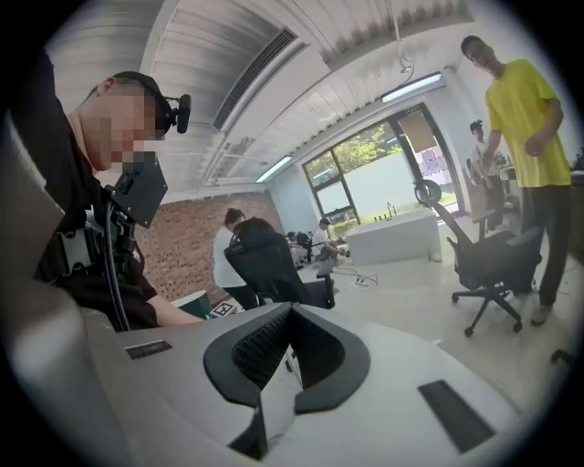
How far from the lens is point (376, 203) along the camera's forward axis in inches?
176.74

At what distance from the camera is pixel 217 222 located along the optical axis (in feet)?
15.562

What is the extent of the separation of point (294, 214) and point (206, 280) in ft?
14.966

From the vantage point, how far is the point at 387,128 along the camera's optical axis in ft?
11.440

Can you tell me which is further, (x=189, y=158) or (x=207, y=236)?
(x=207, y=236)

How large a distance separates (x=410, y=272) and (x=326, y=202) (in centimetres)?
424.5

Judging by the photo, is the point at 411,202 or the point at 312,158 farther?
the point at 312,158

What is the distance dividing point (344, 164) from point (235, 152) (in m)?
3.957

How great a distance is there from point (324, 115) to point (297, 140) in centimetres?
129.4

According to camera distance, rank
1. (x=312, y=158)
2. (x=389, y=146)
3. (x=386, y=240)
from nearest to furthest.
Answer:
(x=386, y=240) < (x=389, y=146) < (x=312, y=158)

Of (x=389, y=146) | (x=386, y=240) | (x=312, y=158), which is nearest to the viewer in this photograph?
(x=386, y=240)

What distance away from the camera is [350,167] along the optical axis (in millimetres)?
4701

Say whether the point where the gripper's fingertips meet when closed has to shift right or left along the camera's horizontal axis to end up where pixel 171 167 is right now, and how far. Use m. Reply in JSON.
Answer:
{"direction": "left", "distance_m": 3.233}

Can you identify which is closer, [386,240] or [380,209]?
[386,240]

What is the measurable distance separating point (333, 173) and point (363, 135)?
187.6 cm

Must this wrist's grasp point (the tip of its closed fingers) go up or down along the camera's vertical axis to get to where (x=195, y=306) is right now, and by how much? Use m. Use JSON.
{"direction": "down", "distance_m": 1.934}

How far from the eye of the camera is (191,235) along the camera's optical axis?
13.088 ft

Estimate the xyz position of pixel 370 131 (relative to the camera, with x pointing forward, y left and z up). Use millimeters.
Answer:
(3865, -2994, 3648)

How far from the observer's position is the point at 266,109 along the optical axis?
2.117 m

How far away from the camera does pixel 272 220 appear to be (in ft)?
21.970

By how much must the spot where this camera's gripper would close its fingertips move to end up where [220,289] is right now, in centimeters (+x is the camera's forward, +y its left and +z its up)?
(418.9, 235.4, -194.4)

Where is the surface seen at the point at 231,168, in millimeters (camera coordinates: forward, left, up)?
(4190, 1917, 2163)

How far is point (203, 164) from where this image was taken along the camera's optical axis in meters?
3.602

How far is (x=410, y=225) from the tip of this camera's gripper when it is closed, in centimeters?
324.5

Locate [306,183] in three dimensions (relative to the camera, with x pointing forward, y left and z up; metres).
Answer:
(5.757, -0.779, 2.119)

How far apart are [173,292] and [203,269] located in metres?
1.180

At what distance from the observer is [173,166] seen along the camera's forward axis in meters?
2.936
